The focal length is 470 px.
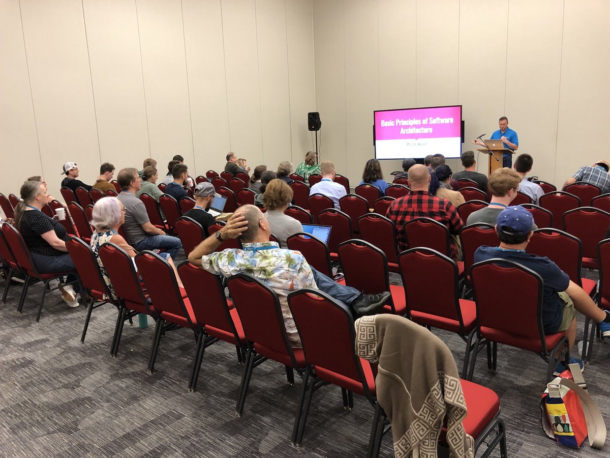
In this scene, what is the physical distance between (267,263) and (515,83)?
11.0 m

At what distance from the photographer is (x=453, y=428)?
5.56ft

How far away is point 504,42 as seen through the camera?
11.6 m

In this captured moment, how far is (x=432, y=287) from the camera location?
3.15 meters

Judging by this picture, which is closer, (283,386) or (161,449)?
(161,449)

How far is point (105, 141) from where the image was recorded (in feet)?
36.6

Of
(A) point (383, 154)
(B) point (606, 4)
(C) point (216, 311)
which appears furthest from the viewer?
(A) point (383, 154)

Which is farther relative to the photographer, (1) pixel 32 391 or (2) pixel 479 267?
(1) pixel 32 391

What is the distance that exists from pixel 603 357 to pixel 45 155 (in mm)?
10720

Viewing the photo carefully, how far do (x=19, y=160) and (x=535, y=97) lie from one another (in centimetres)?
1186

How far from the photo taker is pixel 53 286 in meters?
5.86

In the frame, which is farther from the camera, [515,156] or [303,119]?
[303,119]

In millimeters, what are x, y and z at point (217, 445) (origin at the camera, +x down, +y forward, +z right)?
(1275, 2754, -517)

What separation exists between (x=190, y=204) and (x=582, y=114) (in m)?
9.34

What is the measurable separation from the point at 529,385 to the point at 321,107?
1346cm

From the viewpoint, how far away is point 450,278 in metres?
3.03

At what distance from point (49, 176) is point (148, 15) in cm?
467

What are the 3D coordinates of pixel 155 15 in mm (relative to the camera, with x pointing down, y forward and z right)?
(-5363, 11750, -3752)

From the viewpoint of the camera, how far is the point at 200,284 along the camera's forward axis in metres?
3.09

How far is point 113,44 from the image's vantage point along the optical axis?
1105cm

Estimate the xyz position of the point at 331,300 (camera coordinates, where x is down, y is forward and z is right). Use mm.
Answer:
(349, 2285, 131)

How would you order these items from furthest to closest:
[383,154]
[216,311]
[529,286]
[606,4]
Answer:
[383,154], [606,4], [216,311], [529,286]

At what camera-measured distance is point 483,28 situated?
11773 millimetres
